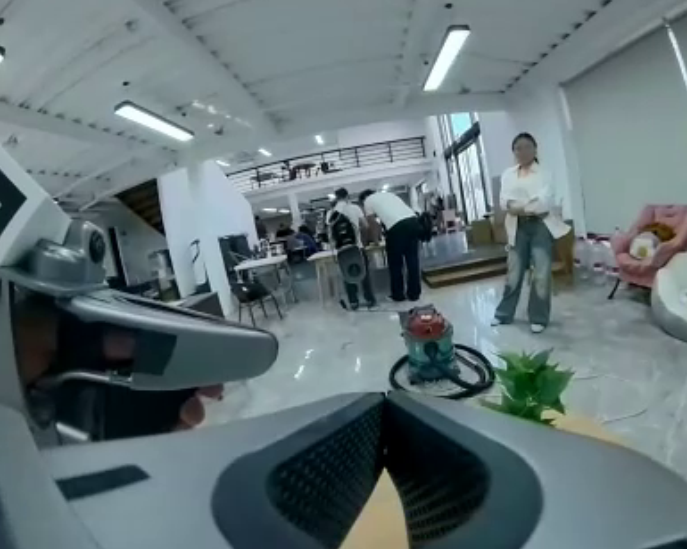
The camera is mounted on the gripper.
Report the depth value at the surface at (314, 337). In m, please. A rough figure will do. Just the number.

2.90

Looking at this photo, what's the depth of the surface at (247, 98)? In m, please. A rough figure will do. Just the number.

2.85

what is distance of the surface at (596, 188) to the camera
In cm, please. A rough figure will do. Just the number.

231

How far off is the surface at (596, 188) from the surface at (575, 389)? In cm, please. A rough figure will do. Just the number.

274

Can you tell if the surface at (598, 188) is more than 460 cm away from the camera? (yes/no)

no

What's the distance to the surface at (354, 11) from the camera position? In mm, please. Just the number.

1709

